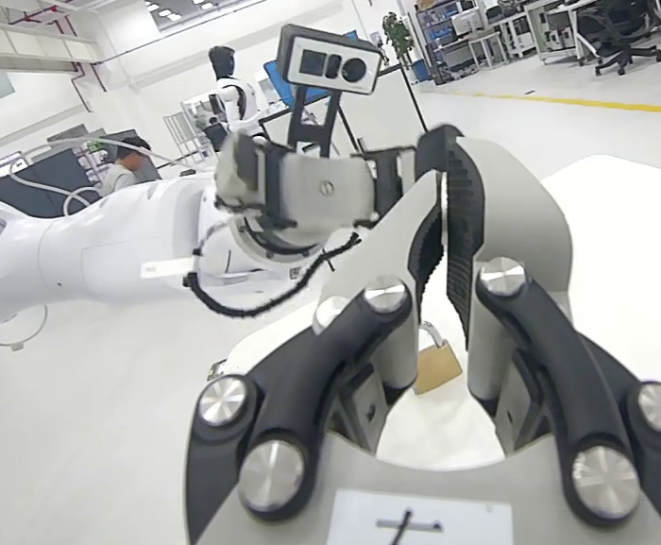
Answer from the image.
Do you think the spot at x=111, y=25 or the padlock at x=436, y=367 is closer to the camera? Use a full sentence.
Of the spot at x=111, y=25 and the padlock at x=436, y=367, the shallower in depth is the padlock at x=436, y=367.
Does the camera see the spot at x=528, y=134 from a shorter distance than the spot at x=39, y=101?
yes
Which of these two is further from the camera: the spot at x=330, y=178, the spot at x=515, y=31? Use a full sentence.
Of the spot at x=330, y=178 and the spot at x=515, y=31, the more remote from the camera is the spot at x=515, y=31.
